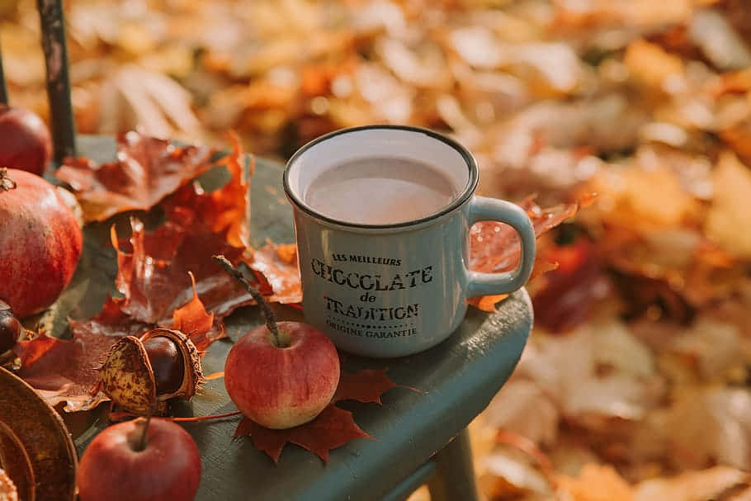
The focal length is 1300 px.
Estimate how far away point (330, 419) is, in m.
0.56
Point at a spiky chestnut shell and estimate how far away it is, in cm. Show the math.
Position in the image: (140, 373)
Opposite edges: (99, 385), (200, 361)
Apparent size = √((200 - 99)² + (385 - 361)²) = 104 px
Real size ≈ 4.4 cm
Distance = focal length × real size / apparent size = 1300 × 4.4 / 104 = 55.0 cm
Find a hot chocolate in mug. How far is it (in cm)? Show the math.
Position in the image: (393, 237)
Opposite edges: (346, 130), (437, 341)
Apparent size = √((437 - 346)² + (341 - 130)²) = 230 px
Real size ≈ 10.4 cm
Distance = focal length × real size / apparent size = 1300 × 10.4 / 230 = 58.8 cm
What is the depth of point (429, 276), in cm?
57.2
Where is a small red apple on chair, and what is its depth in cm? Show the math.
Position in the image: (280, 368)
Opposite edges: (224, 257), (306, 421)
Apparent size = √((306 - 224)² + (421 - 257)²) = 183 px
Real size ≈ 7.7 cm
Distance = focal length × real size / apparent size = 1300 × 7.7 / 183 = 54.7 cm
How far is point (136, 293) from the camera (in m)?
0.64
